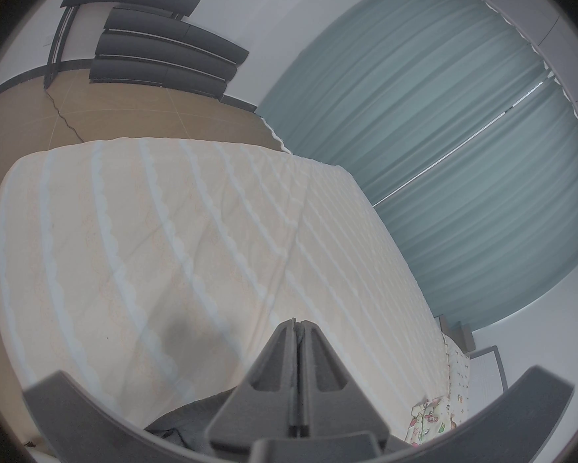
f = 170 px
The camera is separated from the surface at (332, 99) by 1287 millimetres.
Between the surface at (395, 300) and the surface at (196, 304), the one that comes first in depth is the surface at (196, 304).
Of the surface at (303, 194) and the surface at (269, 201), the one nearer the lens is the surface at (269, 201).
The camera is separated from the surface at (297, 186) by 482 millimetres.
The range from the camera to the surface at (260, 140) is 1474 millimetres.
